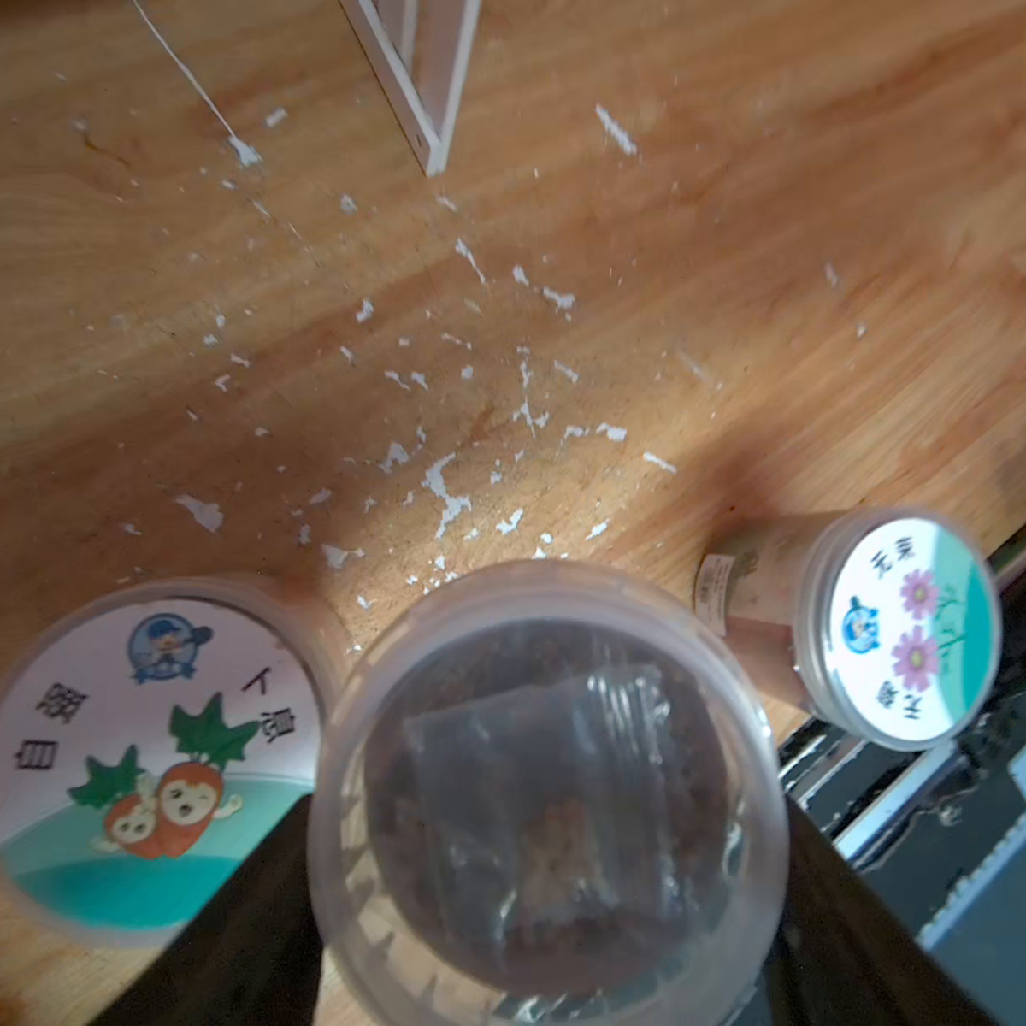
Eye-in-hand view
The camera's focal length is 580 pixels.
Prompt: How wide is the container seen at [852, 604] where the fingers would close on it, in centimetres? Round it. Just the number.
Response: 8

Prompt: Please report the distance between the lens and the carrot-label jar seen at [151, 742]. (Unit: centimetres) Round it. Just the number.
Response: 14

